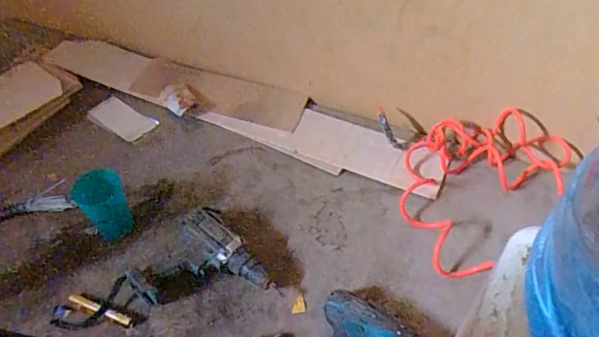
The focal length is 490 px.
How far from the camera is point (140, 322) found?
752 millimetres

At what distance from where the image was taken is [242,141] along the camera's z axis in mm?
1032

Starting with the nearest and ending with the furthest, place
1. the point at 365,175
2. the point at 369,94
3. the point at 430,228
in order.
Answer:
1. the point at 430,228
2. the point at 365,175
3. the point at 369,94

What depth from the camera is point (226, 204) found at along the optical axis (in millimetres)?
895

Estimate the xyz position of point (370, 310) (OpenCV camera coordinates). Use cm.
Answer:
(10.8, 21.6, 74.3)

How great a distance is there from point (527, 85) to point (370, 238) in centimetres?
40.3

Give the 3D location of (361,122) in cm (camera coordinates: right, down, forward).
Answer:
(14.2, -10.6, 111.4)

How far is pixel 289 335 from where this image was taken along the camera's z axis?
744 millimetres

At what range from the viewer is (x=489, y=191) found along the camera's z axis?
0.92m

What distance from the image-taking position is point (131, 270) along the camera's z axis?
2.601 feet

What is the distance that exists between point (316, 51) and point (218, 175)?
1.269ft

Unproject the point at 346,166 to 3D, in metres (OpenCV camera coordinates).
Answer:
(0.095, -0.004, 0.976)

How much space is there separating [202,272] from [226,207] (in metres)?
0.14

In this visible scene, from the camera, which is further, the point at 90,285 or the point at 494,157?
the point at 494,157

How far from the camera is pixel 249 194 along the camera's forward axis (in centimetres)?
91.8

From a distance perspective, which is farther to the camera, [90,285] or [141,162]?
[141,162]

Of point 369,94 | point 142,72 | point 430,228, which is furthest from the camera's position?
point 142,72

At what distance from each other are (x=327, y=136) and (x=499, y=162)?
13.58 inches

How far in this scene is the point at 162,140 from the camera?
105.5 cm

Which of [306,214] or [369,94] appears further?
[369,94]

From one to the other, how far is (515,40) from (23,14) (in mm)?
1024

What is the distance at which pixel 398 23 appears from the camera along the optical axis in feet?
3.12

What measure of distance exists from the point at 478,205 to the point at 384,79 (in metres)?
0.33
